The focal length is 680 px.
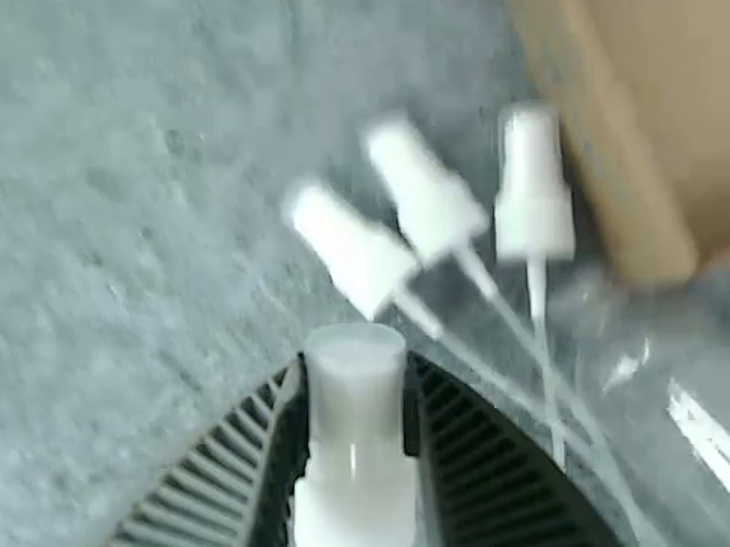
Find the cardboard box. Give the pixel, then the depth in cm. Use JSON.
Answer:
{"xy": [700, 73], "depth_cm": 20.5}

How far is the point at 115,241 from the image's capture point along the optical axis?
219 millimetres

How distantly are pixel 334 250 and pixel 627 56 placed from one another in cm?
10.7

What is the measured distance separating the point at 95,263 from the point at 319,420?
11.8 centimetres

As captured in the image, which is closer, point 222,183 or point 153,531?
point 153,531

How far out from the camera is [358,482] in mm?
135

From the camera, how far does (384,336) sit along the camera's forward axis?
0.473 ft

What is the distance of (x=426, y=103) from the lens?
20.9cm

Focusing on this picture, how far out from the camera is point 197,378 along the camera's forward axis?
21.3cm

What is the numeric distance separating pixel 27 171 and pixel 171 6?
0.225ft

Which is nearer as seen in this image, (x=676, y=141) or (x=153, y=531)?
(x=153, y=531)

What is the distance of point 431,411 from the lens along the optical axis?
0.119 metres

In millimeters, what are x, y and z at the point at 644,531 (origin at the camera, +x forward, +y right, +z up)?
(194, 82, -75)

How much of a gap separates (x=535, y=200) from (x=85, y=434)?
15.5 centimetres

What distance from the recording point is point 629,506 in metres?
0.195

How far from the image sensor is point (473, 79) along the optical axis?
0.210m

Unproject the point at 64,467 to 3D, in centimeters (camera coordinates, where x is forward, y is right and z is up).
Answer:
(21.7, -9.4, -6.1)
